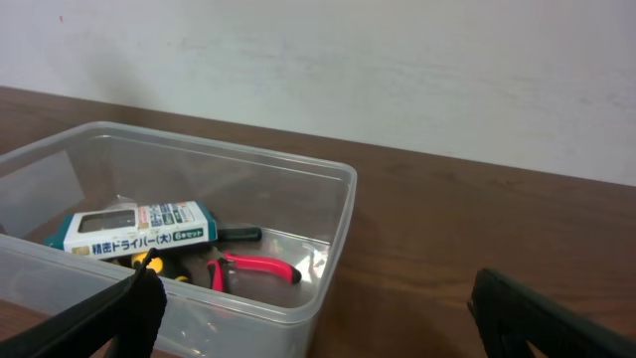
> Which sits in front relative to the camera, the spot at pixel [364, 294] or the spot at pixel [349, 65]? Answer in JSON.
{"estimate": "spot at pixel [364, 294]"}
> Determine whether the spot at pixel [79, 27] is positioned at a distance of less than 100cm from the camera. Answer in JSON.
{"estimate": true}
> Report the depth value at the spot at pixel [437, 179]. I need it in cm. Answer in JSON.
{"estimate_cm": 51.7}
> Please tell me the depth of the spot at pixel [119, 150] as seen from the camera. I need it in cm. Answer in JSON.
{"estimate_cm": 37.5}
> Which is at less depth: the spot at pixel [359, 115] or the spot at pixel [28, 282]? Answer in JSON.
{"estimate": "spot at pixel [28, 282]"}
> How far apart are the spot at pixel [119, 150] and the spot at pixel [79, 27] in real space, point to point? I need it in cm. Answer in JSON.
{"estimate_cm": 46.7}
